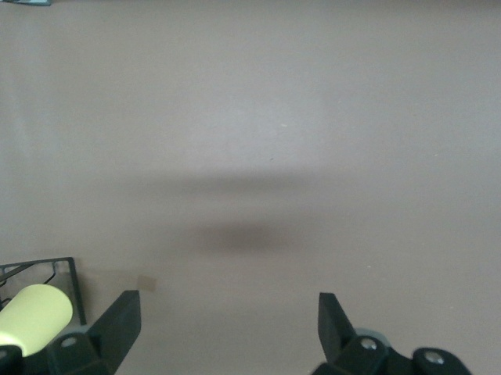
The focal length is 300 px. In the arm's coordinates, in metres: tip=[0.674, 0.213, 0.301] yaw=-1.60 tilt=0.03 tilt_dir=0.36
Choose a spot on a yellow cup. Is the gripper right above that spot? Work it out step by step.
Yellow cup: pixel (36, 313)
Spot straight below the gripper: (245, 209)
Gap right in the image ≈ -0.260 m
Gap up in the image ≈ -0.110 m
Image right, in the arm's axes = (cos(yaw), sin(yaw)) = (cos(-1.60), sin(-1.60)) = (-0.029, -1.000)
Image up, in the arm's axes = (-sin(yaw), cos(yaw)) = (1.000, -0.029)
Move = gap right × image right + gap up × image up = -0.260 × (-0.029, -1.000) + (-0.110) × (1.000, -0.029) = (-0.102, 0.263) m
New position = tip + move = (0.674, 0.213) + (-0.102, 0.263) = (0.572, 0.476) m
Distance to move = √((-0.102)² + 0.263²) = 0.282 m
Lined up (within 0.02 m)? 0.282 ≥ 0.02, so no
